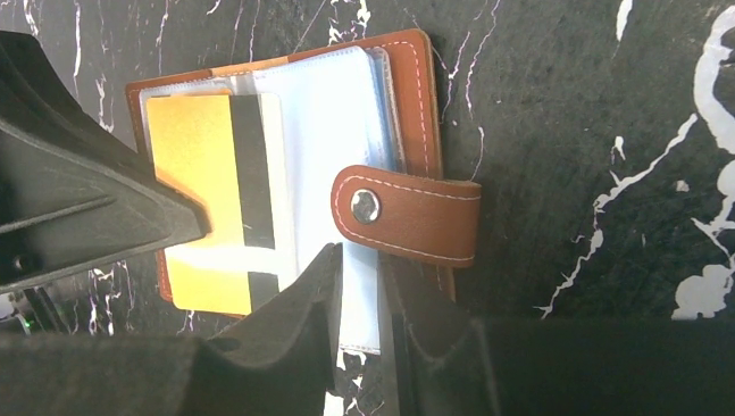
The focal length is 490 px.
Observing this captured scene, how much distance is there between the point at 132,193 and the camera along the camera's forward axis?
0.183 meters

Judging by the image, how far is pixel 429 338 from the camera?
0.075 metres

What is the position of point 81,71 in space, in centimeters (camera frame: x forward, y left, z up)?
(30.7, 18.2, 8.7)

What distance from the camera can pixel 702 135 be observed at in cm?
9.7

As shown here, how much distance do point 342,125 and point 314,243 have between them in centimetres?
4.4

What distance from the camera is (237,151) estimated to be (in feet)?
0.574

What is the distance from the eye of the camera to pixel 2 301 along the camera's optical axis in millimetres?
554

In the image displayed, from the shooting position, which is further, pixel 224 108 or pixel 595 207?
pixel 224 108

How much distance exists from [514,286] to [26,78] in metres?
0.202

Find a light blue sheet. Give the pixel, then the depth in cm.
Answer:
[337,129], 14.7 cm

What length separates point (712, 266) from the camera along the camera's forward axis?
10.1 centimetres

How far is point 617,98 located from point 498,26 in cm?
3.4

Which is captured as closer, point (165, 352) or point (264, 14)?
point (165, 352)

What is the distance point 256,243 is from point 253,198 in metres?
0.017

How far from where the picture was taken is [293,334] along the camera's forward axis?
78 mm

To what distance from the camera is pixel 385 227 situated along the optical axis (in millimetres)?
132

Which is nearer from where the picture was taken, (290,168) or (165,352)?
(165,352)

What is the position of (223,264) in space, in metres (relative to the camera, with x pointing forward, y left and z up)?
(0.191, 0.056, -0.022)

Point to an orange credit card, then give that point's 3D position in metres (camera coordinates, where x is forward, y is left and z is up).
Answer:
(194, 163), at (0.184, 0.065, 0.017)
